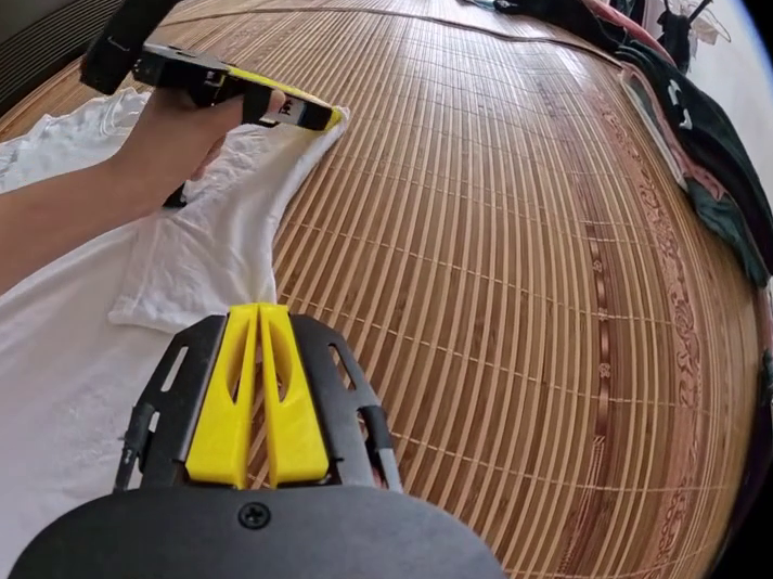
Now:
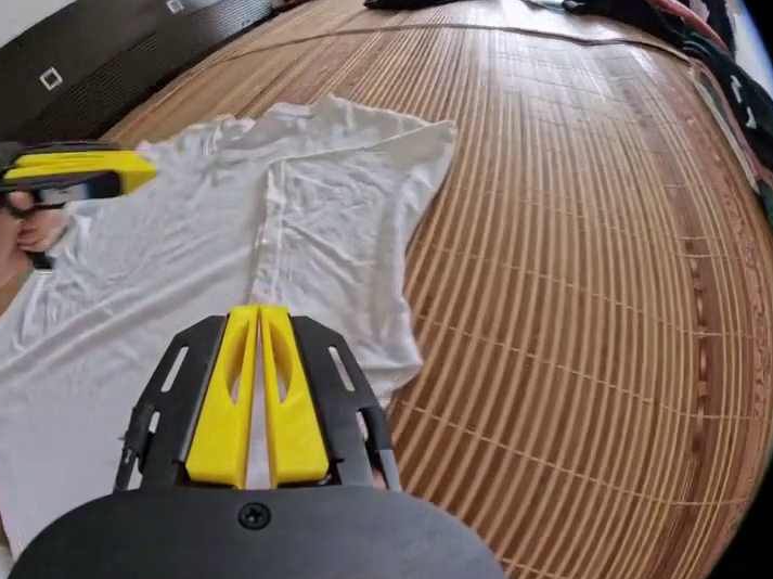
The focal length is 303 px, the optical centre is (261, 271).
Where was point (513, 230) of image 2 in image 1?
[389, 209]
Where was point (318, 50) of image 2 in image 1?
[232, 26]
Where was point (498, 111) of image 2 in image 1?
[394, 93]
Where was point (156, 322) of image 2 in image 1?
[43, 303]
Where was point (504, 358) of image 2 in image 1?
[367, 336]
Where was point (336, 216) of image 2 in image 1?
[210, 200]
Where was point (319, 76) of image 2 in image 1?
[227, 51]
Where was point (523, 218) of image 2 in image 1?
[402, 198]
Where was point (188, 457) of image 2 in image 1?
on the gripper
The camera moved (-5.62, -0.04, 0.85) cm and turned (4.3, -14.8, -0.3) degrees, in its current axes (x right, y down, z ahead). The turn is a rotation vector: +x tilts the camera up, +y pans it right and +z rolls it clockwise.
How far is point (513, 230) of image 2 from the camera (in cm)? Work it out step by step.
Match in image 1: (389, 209)
Lens distortion: too large to triangulate
Estimated depth: about 26.0 cm
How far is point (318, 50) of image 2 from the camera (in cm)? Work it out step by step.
Match in image 1: (232, 26)
Lens distortion: too large to triangulate
Estimated depth: about 76.0 cm
